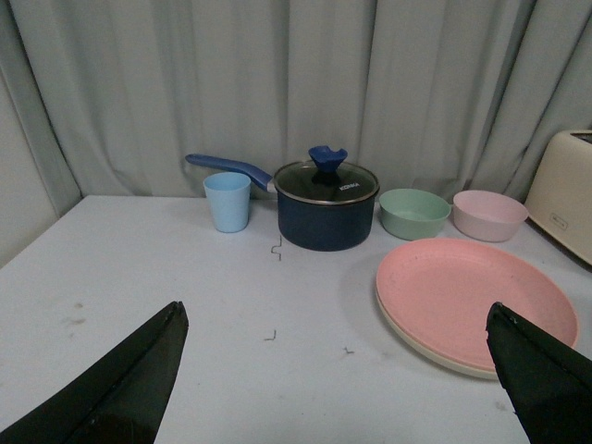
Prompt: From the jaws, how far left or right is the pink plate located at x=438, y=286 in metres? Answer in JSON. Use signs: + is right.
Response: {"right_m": 0.184}

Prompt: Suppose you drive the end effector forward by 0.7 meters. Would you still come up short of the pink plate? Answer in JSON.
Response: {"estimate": false}

